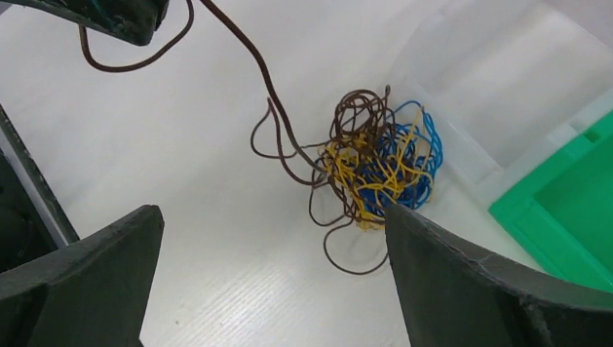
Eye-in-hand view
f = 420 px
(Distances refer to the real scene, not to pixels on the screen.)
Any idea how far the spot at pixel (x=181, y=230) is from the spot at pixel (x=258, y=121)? Approx. 0.118 m
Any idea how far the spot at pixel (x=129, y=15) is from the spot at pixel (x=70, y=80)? Approx. 0.398 m
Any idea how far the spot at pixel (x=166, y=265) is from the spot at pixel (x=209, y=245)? Approx. 0.041 m
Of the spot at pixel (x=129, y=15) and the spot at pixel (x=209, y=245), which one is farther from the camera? The spot at pixel (x=209, y=245)
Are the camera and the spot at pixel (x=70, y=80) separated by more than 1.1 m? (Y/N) N
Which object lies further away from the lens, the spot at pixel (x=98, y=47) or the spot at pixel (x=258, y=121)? The spot at pixel (x=98, y=47)
